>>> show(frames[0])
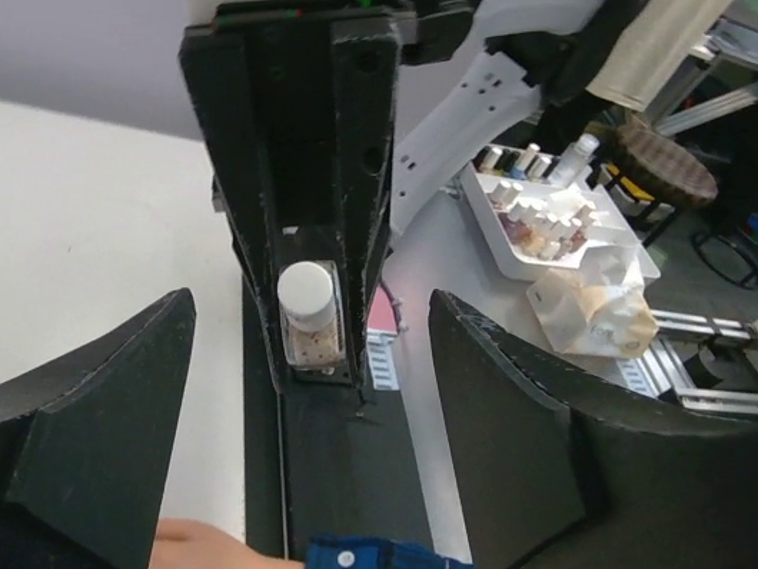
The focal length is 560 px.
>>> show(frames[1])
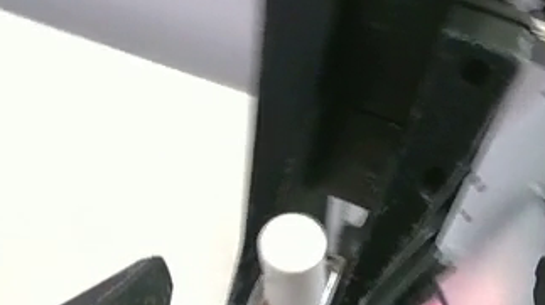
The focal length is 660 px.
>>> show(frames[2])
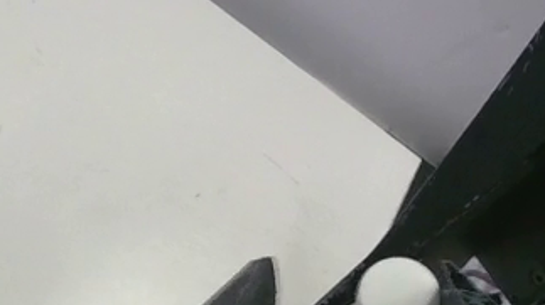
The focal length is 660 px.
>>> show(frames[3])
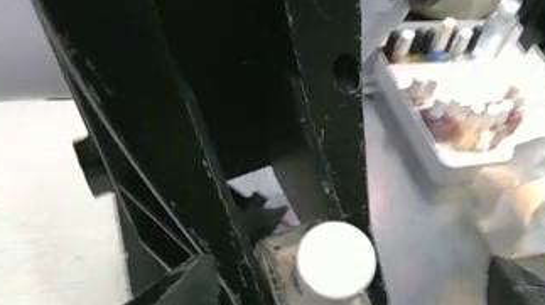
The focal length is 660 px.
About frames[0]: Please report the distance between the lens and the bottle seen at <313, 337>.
0.181 meters.

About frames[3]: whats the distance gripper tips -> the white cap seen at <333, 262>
0.015 meters.

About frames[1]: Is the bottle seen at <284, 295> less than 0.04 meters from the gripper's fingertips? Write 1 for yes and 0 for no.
1

